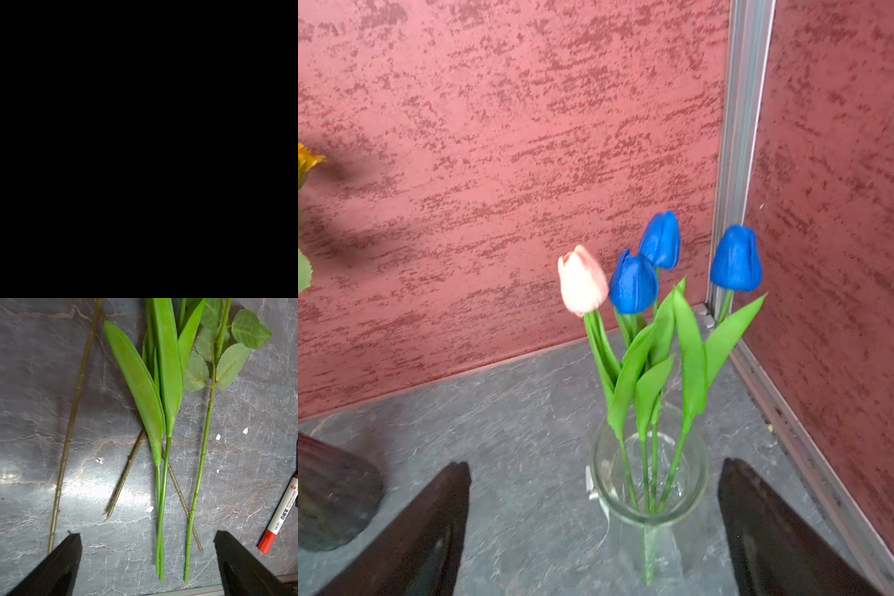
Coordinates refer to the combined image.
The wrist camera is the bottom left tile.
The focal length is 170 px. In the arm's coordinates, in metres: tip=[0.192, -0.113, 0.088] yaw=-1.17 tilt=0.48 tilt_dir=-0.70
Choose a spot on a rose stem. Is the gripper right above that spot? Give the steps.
Rose stem: at (199, 478)
Spot straight below the gripper: (115, 481)
Gap right in the image ≈ 0.095 m
Gap up in the image ≈ -0.011 m
Image right, in the arm's axes = (cos(yaw), sin(yaw)) = (cos(-1.17), sin(-1.17)) = (0.390, -0.921)
Image up, in the arm's axes = (-sin(yaw), cos(yaw)) = (0.921, 0.390)
Move = gap right × image right + gap up × image up = 0.095 × (0.390, -0.921) + (-0.011) × (0.921, 0.390) = (0.027, -0.092) m
Goal = tip + move = (0.192, -0.113) + (0.027, -0.092) = (0.219, -0.205) m
Length of the move = √(0.027² + (-0.092)²) = 0.096 m
Lined up (within 0.02 m)? 0.096 ≥ 0.02, so no
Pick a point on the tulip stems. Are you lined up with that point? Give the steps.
Tulip stems: at (161, 517)
Spot straight below the gripper: (115, 481)
Gap right in the image ≈ 0.044 m
Gap up in the image ≈ -0.044 m
Image right, in the arm's axes = (cos(yaw), sin(yaw)) = (cos(-1.17), sin(-1.17)) = (0.390, -0.921)
Image up, in the arm's axes = (-sin(yaw), cos(yaw)) = (0.921, 0.390)
Move = gap right × image right + gap up × image up = 0.044 × (0.390, -0.921) + (-0.044) × (0.921, 0.390) = (-0.023, -0.058) m
Goal = tip + move = (0.192, -0.113) + (-0.023, -0.058) = (0.169, -0.171) m
Length of the move = √((-0.023)² + (-0.058)²) = 0.062 m
Lined up (within 0.02 m)? 0.062 ≥ 0.02, so no
